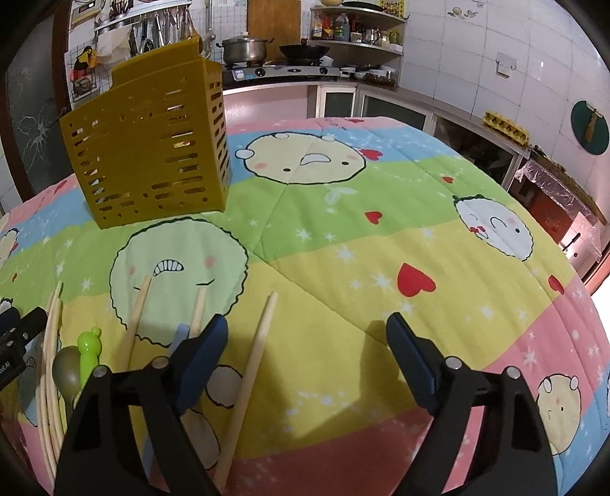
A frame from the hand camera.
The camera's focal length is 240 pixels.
**what depth is the spot at x=373, y=422 at**
Maybe 86 mm.

**Let me know the depth of the spot at x=299, y=207.**
Around 192 mm.

**Is the distance from the camera to the spot at x=290, y=48 greater than the distance to the spot at x=153, y=333? Answer yes or no.**
Yes

**Which one is more in the foreground, the spot at x=400, y=108 or the spot at x=263, y=378?**
The spot at x=263, y=378, by the look of it.

**What's the distance between the spot at x=153, y=333 and the spot at x=299, y=207?**
About 145 mm apart.

**How far away from the viewer does the spot at x=376, y=157 sit?**
Its depth is about 264 mm.

